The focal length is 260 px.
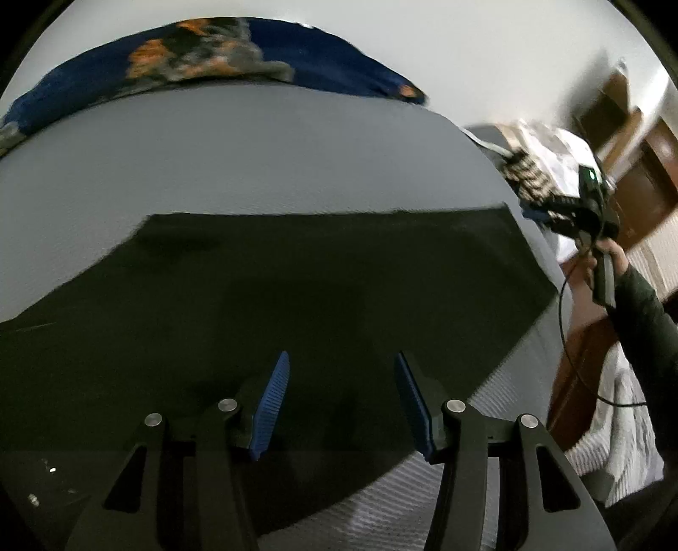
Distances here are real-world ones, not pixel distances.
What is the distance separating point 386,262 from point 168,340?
0.640 feet

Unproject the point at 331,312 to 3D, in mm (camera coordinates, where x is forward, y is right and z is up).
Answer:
(197, -6, -19)

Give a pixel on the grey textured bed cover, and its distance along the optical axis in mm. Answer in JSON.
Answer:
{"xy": [254, 161], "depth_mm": 246}

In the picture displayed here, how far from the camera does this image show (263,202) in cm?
22.6

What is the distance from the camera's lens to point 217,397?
0.464 ft

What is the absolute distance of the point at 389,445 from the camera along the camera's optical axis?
16.3cm

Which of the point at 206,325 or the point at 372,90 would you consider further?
the point at 372,90

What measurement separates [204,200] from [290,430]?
20.0cm

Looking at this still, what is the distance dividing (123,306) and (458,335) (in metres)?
0.287

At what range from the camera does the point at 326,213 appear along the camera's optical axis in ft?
0.806

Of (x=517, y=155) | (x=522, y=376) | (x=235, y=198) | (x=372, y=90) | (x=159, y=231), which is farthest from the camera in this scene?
(x=517, y=155)

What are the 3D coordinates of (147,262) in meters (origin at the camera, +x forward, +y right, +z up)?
(0.157, -0.143, 0.018)

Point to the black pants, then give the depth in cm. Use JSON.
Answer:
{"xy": [297, 297], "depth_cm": 19.4}

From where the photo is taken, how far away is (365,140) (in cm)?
34.2

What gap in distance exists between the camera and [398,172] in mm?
330

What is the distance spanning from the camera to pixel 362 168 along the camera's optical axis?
304mm

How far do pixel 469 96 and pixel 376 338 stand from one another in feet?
2.820

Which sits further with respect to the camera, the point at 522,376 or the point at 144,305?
the point at 522,376

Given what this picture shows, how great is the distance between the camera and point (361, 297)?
0.702ft
